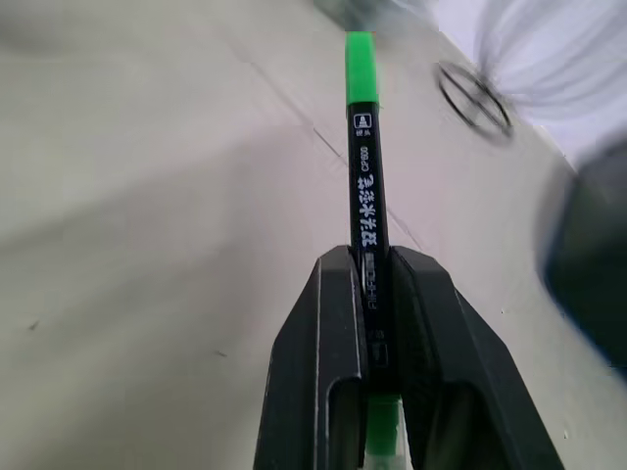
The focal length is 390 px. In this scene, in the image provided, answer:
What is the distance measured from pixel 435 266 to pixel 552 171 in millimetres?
567

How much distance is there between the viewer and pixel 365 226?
93mm

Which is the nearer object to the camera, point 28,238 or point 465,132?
point 28,238

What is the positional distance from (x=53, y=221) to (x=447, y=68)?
1.726ft

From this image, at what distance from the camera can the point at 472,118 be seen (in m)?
0.497

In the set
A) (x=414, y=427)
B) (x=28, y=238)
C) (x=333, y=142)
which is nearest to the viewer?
(x=414, y=427)

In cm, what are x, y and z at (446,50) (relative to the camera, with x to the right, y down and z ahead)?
(19.9, -26.9, 56.2)

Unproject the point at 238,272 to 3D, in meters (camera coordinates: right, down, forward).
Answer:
(-0.038, 0.020, 0.208)

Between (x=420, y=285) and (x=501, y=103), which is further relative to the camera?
(x=501, y=103)

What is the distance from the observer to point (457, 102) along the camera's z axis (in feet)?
1.642

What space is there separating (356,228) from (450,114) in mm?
436

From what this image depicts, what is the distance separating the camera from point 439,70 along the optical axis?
52.1 centimetres

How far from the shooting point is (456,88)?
520 millimetres

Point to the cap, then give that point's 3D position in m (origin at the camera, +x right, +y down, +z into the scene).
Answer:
(361, 64), at (0.016, -0.051, 0.117)

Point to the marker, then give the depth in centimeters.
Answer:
[364,187], 9.8 centimeters

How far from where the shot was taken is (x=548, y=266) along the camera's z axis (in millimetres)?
378

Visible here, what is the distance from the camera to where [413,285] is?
7.1 centimetres

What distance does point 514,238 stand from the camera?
1.287ft
